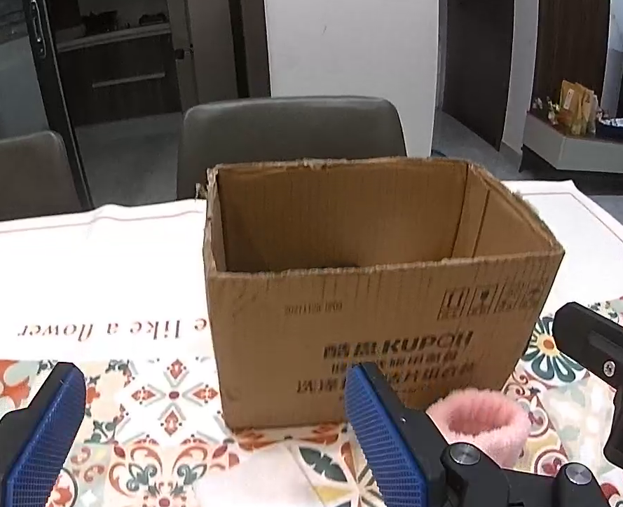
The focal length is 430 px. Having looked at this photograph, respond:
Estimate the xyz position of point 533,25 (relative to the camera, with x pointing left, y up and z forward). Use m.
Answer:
(-1.403, 1.308, 2.067)

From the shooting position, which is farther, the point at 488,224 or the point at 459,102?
the point at 459,102

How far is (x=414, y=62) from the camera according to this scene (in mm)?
1322

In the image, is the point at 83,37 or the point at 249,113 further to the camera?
the point at 83,37

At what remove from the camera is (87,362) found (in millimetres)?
343

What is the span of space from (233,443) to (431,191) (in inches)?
10.31

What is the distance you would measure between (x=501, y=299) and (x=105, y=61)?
3.29 meters

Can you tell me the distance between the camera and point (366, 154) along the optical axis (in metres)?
0.68

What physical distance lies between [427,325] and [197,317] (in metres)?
0.23

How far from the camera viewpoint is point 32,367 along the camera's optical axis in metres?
0.33

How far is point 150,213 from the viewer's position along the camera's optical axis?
56.5cm

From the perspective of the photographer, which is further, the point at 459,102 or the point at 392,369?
the point at 459,102

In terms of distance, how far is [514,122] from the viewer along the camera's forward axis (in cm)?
251.4

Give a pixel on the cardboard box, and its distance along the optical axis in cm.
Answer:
(373, 332), 25.2 cm

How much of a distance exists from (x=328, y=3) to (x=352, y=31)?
4.73 inches

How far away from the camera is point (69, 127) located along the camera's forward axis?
131.2cm

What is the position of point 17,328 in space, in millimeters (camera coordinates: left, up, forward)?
(303, -81, 369)

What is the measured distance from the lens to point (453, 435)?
251 millimetres
